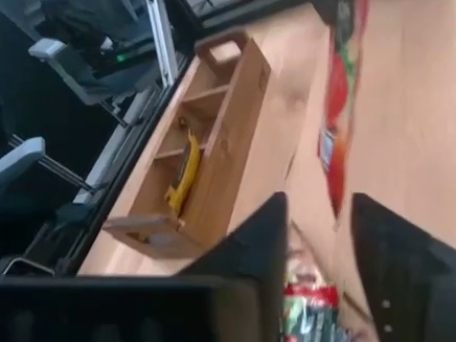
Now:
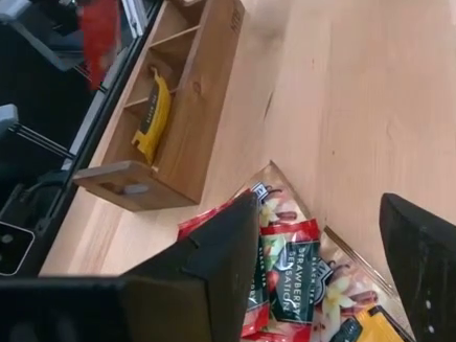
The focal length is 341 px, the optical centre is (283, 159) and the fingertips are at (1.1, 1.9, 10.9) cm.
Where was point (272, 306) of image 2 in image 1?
out of view
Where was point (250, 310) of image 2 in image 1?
out of view
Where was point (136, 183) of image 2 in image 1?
[162, 234]
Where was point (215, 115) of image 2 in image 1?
[239, 171]
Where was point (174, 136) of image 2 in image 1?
[200, 191]
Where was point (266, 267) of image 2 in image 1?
[284, 330]
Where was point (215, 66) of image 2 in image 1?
[242, 124]
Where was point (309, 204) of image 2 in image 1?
[327, 269]
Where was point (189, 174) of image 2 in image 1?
[212, 228]
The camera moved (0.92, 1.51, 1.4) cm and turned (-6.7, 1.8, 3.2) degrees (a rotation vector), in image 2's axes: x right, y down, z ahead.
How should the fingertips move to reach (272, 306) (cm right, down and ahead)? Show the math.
Match in image 1: out of view, so can't triangulate
Depth ≈ 18.6 cm
Right of the camera = (x - centre x) * depth / focal length = (272 - 283) * 18.6 / 341 = -0.6 cm
Down from the camera = (y - centre y) * depth / focal length = (306 - 159) * 18.6 / 341 = 8.0 cm
From the fingertips = (right, down, depth) - fingertips = (-0.6, 8.0, 18.6) - (1.1, 1.9, 10.9) = (-1.7, 6.1, 7.7) cm
Between the fingers? no
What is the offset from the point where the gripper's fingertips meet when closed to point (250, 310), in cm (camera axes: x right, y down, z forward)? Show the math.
Match in image 1: out of view, so can't triangulate
Depth ≈ 19.0 cm
Right of the camera = (x - centre x) * depth / focal length = (250 - 283) * 19.0 / 341 = -1.8 cm
Down from the camera = (y - centre y) * depth / focal length = (310 - 159) * 19.0 / 341 = 8.4 cm
From the fingertips = (right, down, depth) - fingertips = (-1.8, 8.4, 19.0) - (1.1, 1.9, 10.9) = (-2.9, 6.5, 8.1) cm
Between the fingers? no
